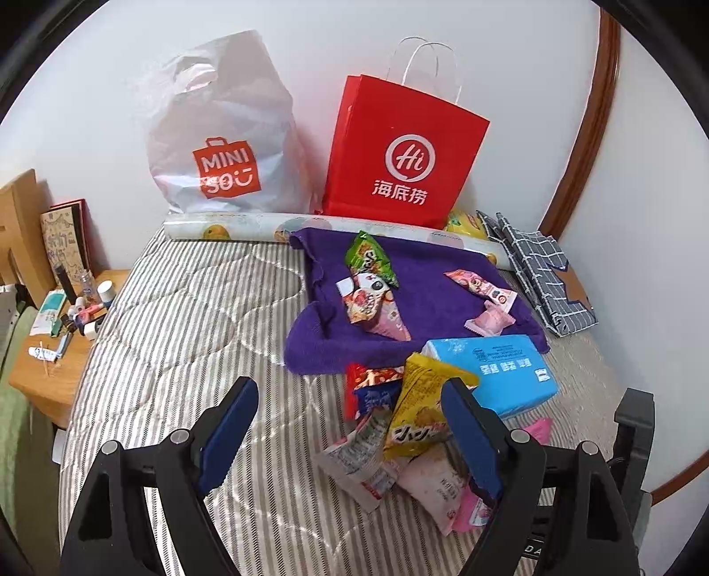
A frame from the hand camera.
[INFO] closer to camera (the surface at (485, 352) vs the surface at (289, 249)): surface at (485, 352)
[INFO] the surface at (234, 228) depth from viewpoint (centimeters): 34.8
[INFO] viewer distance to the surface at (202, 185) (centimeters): 31.9
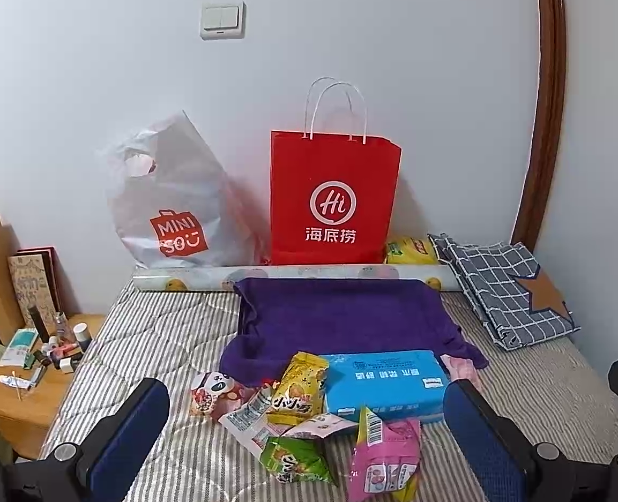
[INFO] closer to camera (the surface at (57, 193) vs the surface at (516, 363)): surface at (516, 363)
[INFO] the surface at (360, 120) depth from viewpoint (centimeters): 65.3
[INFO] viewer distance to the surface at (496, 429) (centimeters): 6.8
